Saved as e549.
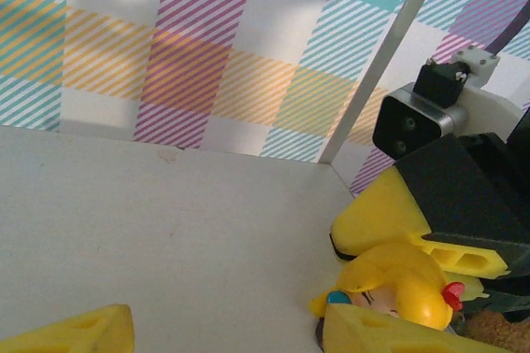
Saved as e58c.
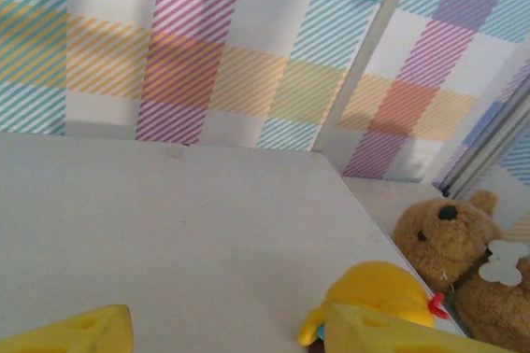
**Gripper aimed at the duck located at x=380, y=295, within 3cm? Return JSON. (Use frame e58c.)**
{"estimate": false}

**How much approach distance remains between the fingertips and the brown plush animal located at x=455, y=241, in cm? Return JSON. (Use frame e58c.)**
{"estimate_cm": 26.0}

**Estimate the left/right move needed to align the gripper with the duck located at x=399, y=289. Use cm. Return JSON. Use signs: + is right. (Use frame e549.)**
{"right_cm": 5.6}

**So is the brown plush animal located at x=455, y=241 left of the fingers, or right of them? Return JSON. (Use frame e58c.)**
{"estimate": "right"}

